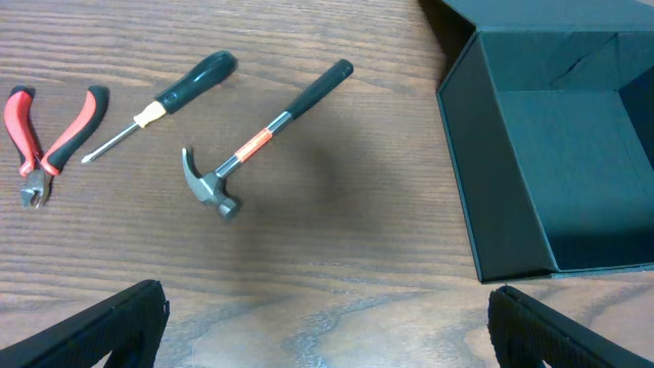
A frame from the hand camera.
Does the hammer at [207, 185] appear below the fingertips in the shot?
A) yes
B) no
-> B
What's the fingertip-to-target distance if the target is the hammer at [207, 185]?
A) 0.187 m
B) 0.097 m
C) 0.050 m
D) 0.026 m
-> A
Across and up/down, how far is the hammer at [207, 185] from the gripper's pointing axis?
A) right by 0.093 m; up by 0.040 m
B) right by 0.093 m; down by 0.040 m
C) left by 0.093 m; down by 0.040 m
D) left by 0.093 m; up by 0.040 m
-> C
